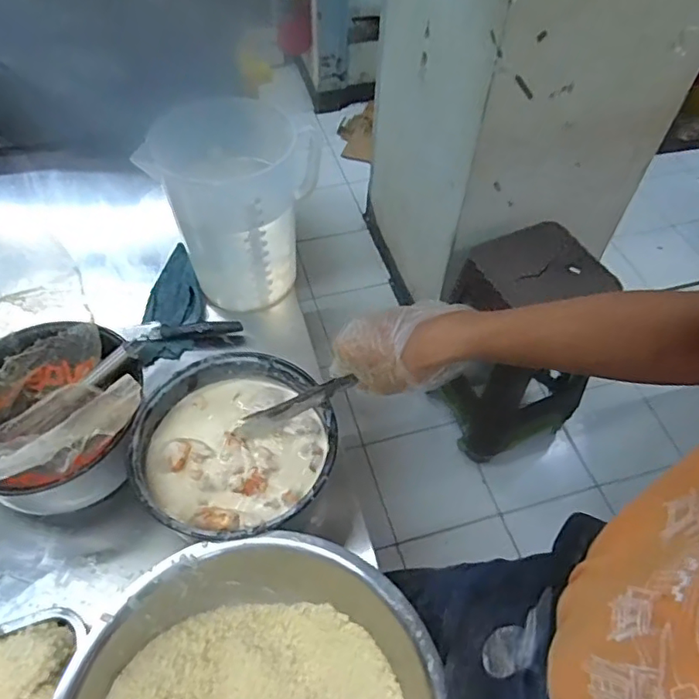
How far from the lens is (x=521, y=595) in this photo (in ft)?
1.567

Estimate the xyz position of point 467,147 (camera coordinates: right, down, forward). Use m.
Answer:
(0.261, -0.447, 1.253)

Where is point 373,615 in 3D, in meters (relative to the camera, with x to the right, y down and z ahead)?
(0.025, 0.285, 0.605)

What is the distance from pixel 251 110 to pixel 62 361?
1.476 ft

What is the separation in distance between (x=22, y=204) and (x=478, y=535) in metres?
1.275

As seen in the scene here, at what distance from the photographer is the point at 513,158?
1276 millimetres

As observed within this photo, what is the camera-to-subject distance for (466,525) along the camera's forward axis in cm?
146.3

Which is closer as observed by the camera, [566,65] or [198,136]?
[198,136]

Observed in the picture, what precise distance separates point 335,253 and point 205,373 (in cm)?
136.4

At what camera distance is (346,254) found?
2.040 metres

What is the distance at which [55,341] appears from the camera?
670 millimetres

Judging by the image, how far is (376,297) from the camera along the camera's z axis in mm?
1839

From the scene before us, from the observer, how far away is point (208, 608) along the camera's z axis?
608mm

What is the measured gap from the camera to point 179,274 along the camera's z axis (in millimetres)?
951

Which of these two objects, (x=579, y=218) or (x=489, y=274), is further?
(x=579, y=218)

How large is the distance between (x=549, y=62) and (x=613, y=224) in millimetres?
488

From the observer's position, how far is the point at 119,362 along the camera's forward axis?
0.686 m

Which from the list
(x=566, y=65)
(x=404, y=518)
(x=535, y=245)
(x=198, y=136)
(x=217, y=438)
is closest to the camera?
(x=217, y=438)

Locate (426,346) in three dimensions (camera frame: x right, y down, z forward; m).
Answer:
(0.067, -0.002, 0.492)

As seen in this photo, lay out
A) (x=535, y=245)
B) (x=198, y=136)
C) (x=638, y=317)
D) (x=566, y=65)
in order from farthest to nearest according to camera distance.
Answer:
(x=535, y=245)
(x=566, y=65)
(x=198, y=136)
(x=638, y=317)

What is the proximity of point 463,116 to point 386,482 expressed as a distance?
93.1 centimetres

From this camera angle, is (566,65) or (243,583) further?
(566,65)

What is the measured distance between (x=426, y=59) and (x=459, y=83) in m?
0.171
